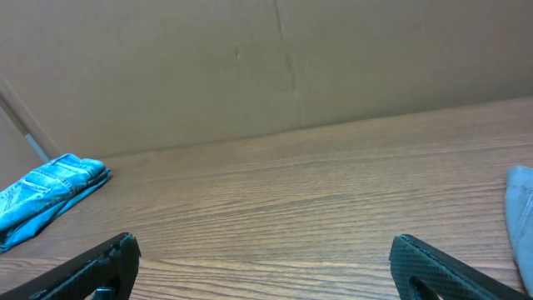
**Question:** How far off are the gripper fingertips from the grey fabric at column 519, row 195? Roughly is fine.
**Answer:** The fingertips are 35cm from the grey fabric at column 519, row 195.

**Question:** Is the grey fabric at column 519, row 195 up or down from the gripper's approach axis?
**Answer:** For pointing at the grey fabric at column 519, row 195, the required vertical shift in the gripper's frame is down.

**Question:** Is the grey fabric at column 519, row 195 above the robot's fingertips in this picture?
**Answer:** Yes.

